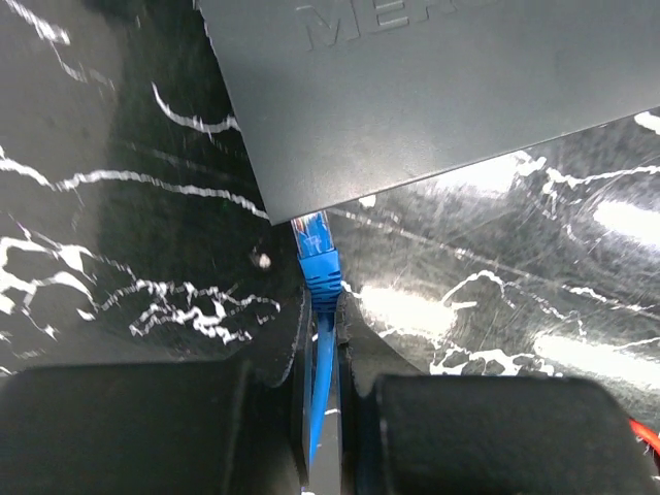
The range from the camera to point (30,162) is 14 cm.
From the lens, point (78,188) is about 15 cm away.
The distance between the lens and point (243,41) is 11 cm.
Seen from the camera, point (455,38) lies at a depth of 12 cm.
The direct distance between point (30,162) and point (78,188) works out to 2 cm.
Seen from the camera, point (500,78) lies at a depth of 12 cm.
The z-distance from the camera to point (367,380) is 7 cm.
Along the camera's viewing axis, point (404,257) is 17 cm out.
